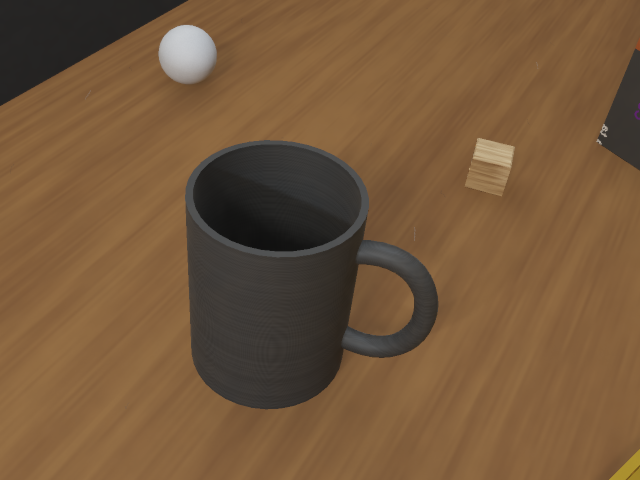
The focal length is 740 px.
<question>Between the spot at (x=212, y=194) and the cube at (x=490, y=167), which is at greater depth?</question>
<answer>The cube at (x=490, y=167)</answer>
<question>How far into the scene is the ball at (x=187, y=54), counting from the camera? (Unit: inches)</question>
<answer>19.5 inches</answer>
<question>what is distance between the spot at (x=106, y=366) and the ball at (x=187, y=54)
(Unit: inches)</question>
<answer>9.4 inches</answer>
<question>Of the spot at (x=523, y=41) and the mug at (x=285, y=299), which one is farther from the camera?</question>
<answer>The spot at (x=523, y=41)</answer>
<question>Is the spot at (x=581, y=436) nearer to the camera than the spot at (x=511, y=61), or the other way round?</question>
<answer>The spot at (x=581, y=436)</answer>
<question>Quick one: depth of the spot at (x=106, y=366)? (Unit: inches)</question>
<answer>13.4 inches</answer>
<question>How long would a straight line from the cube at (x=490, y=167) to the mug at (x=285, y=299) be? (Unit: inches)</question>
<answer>8.4 inches</answer>
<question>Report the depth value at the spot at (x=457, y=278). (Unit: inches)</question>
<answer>15.9 inches</answer>
